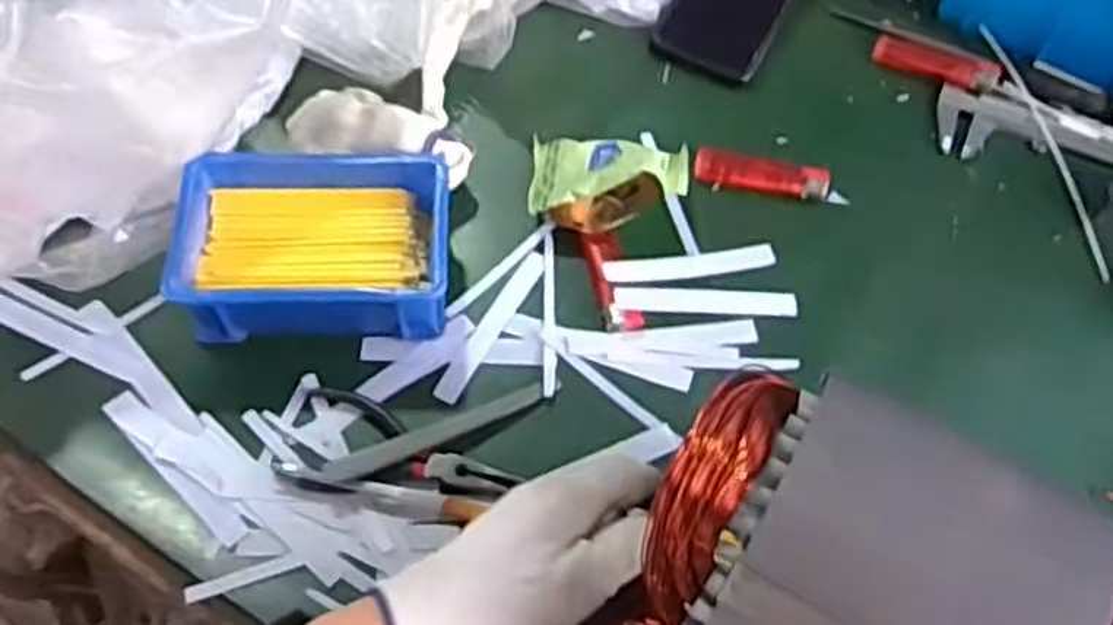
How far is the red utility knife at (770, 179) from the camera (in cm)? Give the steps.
Edge pixels: (694, 179), (846, 198)
Actual span across the line of sight ≈ 9.8 cm
Apparent span = sqrt((846 - 694)^2 + (198 - 179)^2) = 153 px
Focal length ≈ 930 px
Distance from the camera = focal length * actual span / apparent span = 930 * 9.8 / 153 = 59.6 cm
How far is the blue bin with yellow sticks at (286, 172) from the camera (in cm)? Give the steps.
Edge pixels: (163, 264), (449, 264)
Actual span across the line of sight ≈ 16.1 cm
Apparent span = 449 - 163 = 286 px
Distance from the camera = focal length * actual span / apparent span = 930 * 16.1 / 286 = 52.4 cm
